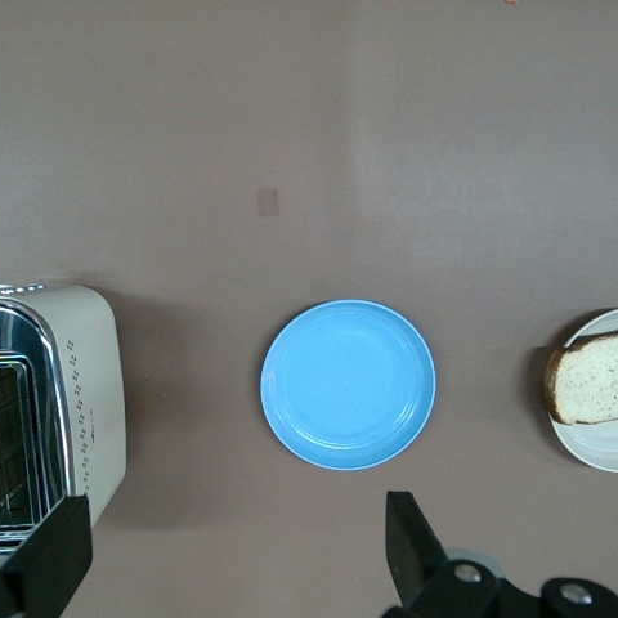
If the gripper is at the image centre, which way, right or left, must it move in the image to get away from the toaster?
Answer:
right
After spinning the image a half circle, would the toaster lie left or right of centre?
Answer:
right
